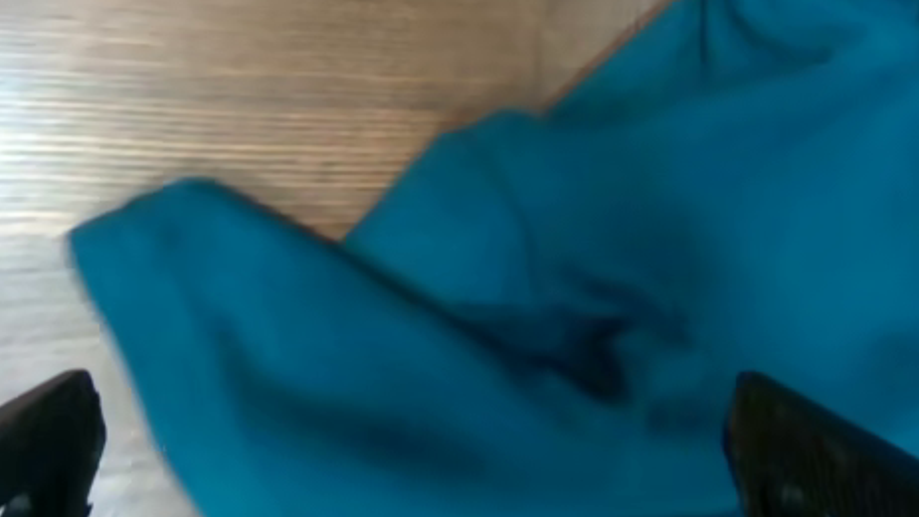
Q: Is the shirt at (768, 205) on the gripper's right or left side?
A. left
B. right
A: B
Q: Distance the end effector must still advance to come level with the shirt at (768, 205)?
A. 5.8 in
B. 4.1 in
A: A
